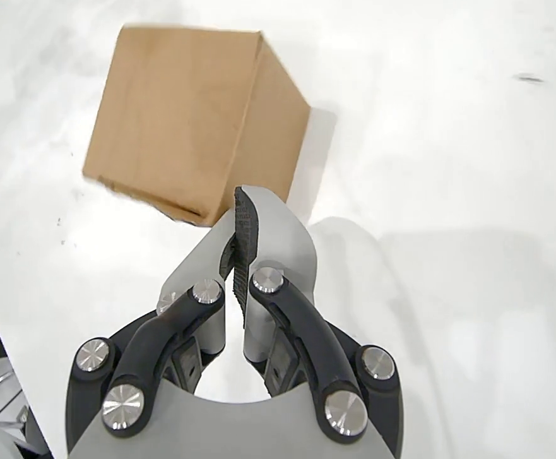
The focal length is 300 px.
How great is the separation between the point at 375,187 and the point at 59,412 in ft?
1.069

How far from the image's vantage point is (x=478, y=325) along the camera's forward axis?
0.153m

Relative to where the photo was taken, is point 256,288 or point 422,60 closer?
point 256,288

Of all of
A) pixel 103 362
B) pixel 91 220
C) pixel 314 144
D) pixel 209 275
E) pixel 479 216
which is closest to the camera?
pixel 103 362

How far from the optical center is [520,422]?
5.77 inches

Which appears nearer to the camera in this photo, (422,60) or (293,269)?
(293,269)

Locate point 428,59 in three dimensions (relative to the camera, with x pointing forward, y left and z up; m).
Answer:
(0.159, -0.080, 0.090)

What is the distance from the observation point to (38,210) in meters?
0.276

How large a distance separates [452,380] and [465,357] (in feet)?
0.043

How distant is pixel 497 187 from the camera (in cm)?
15.0

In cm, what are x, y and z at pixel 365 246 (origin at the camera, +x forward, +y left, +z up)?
(17.1, -4.6, -1.0)

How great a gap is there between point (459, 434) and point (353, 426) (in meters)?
0.136

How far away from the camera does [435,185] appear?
0.159 meters

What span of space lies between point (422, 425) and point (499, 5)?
216 millimetres

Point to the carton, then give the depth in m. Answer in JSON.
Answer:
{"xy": [192, 124], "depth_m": 0.123}

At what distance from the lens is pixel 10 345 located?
0.945ft

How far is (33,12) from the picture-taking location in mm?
294

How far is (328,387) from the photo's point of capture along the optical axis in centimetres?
6.6
